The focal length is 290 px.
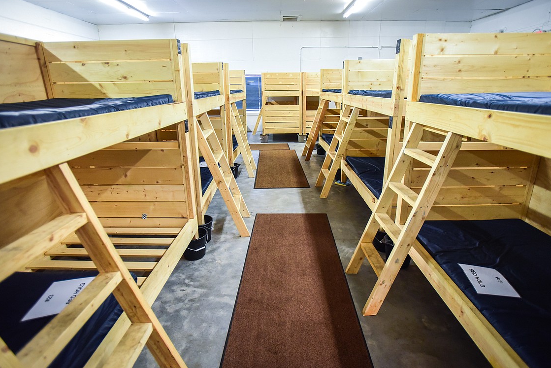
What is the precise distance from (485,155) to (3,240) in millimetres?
3207

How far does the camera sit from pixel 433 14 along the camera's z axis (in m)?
8.41

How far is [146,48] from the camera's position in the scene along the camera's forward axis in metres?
2.11

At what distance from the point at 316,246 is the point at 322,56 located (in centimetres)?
793

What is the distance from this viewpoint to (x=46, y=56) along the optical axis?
2.09 metres

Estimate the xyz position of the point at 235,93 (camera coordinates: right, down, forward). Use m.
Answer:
(-0.70, -1.56, 5.10)

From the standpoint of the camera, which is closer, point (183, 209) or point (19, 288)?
point (19, 288)

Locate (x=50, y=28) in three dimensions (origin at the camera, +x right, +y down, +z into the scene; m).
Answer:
(-5.48, -3.78, 7.22)

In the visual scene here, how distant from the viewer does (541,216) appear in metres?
2.09

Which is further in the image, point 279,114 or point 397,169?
point 279,114

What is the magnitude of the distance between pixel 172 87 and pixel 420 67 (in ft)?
5.74

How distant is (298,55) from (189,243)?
8.10 metres

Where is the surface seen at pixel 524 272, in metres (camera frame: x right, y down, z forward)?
(1.36, 0.49, 1.61)

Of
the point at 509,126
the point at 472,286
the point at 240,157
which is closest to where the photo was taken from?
the point at 509,126

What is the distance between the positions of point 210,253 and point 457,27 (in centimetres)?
1086

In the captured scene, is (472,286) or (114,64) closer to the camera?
(472,286)

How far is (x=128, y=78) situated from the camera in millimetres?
2168

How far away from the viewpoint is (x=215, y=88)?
13.2 feet

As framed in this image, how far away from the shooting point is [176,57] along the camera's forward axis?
2118mm

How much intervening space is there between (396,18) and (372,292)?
9398 millimetres

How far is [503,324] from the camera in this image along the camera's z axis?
1.23m

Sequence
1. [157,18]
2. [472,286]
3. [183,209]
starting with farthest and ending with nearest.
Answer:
[157,18] > [183,209] > [472,286]

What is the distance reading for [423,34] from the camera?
6.32 feet
